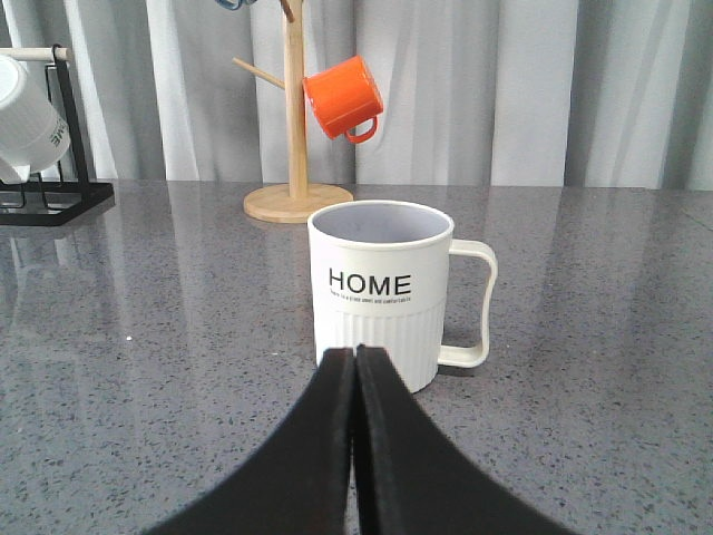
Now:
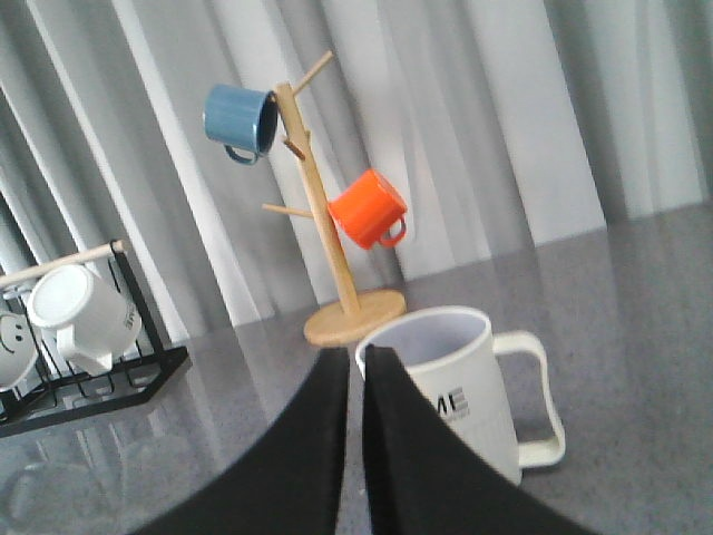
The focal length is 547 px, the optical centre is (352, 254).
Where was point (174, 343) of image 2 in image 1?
[100, 179]
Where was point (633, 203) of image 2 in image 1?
[594, 172]
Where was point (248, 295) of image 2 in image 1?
[191, 154]
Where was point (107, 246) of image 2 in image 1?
[48, 50]
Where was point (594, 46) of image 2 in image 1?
[614, 0]
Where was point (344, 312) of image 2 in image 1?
[290, 195]
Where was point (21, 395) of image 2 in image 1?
out of view
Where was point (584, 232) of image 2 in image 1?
[541, 185]
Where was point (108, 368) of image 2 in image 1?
[23, 179]
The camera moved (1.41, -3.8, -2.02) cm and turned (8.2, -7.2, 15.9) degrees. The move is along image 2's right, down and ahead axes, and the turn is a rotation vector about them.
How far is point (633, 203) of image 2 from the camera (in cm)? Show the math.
Match in image 1: (594, 172)
Lens distortion: small
Without the rotation = (594, 172) rotated by (-8.2, 7.2, -15.9) degrees = (652, 172)
Disparity in y = 172 - 203 = -31 px
Pixels from centre = 172 - 254 = -82 px
Depth = (focal length * move down - pixels from centre * move ahead) / disparity = (547 * (-3.8) - (-82) * (-2.02)) / (-31) = (-2078.6 - 165.64) / (-31) = -2244.24 / (-31) = 72.4 cm
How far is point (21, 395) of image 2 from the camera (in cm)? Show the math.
Match in image 1: out of view, so can't triangulate
Estimated depth ≈ 74.9 cm
